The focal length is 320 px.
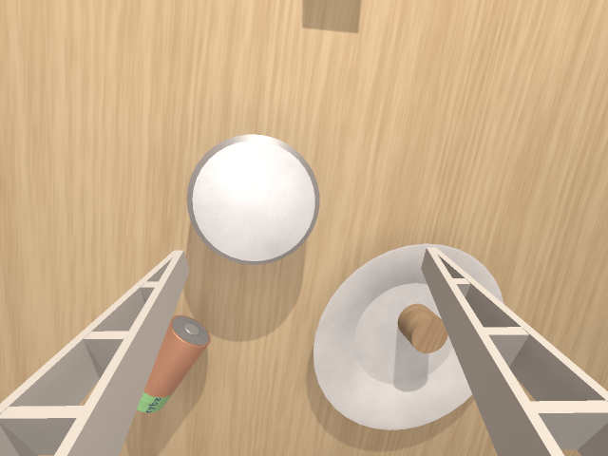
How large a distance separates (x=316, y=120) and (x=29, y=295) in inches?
9.40

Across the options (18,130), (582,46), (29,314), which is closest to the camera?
(18,130)

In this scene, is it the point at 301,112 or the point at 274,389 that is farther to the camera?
the point at 274,389

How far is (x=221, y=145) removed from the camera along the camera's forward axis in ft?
0.630

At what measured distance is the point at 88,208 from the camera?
0.217 m

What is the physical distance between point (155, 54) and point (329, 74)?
0.116 metres

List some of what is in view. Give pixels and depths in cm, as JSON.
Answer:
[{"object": "can", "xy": [253, 199], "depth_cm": 20.0}, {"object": "plate", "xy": [380, 353], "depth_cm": 27.9}, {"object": "battery", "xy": [174, 361], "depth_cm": 21.7}, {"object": "cylinder", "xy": [422, 328], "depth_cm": 25.1}]

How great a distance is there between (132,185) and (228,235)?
8.0 centimetres

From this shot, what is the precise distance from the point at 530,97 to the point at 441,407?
0.278m

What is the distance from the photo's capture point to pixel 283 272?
25.1 centimetres

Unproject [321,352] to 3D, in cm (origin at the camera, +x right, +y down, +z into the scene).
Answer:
(1.4, 10.1, 25.7)

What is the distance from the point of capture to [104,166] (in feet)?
0.700

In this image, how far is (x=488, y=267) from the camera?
0.931 feet

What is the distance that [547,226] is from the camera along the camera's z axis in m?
0.285

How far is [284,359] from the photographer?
26.9 cm

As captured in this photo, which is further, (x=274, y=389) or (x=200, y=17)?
(x=274, y=389)

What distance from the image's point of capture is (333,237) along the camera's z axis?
0.252 meters

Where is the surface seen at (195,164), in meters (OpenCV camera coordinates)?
(-0.077, -0.044, 0.223)
